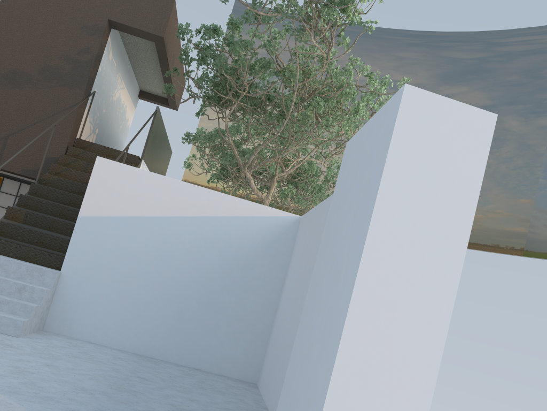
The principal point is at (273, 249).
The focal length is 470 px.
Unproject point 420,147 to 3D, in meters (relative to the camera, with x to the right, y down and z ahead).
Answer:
(0.69, -0.48, 2.22)

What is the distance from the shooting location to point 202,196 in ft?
20.0

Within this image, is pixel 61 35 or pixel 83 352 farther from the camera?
pixel 61 35

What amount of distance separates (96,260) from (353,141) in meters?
4.02

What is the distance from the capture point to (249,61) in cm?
755

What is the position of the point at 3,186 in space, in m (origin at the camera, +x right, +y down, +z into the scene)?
(-4.89, -1.15, 8.54)

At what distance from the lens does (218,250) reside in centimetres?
608

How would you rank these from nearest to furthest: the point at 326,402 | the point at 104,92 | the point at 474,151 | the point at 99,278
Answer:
the point at 326,402 < the point at 474,151 < the point at 99,278 < the point at 104,92

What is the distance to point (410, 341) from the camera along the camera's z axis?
216 cm

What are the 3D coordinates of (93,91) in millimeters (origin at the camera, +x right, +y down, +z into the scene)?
(-3242, -2852, 8480)

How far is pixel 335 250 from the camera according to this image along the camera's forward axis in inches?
105

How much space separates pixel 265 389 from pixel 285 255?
1756 millimetres

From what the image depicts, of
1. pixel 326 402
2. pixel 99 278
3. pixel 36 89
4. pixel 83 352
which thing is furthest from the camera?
pixel 36 89

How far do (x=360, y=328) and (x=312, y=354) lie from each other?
49 cm

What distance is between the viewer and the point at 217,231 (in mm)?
6090

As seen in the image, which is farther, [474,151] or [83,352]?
[83,352]

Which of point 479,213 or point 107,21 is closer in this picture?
point 107,21

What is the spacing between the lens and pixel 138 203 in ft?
19.6

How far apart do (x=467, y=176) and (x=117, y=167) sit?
4768 millimetres

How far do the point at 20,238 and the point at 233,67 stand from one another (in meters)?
4.45

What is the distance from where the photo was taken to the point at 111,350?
5.63 meters

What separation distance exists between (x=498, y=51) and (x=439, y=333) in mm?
19947

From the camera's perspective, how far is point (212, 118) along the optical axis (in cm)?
2077
